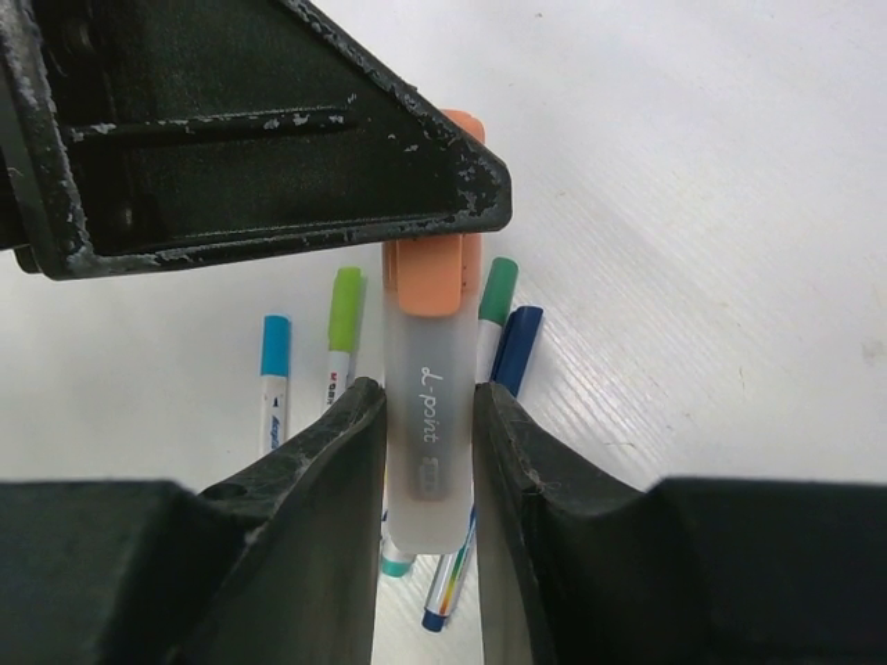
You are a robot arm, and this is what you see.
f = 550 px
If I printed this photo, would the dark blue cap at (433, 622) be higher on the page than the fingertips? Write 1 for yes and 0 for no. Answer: 0
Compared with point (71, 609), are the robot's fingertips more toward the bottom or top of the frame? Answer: top
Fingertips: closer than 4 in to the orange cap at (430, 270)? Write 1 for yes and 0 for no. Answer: 1
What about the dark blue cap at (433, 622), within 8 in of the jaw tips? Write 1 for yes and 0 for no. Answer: 1
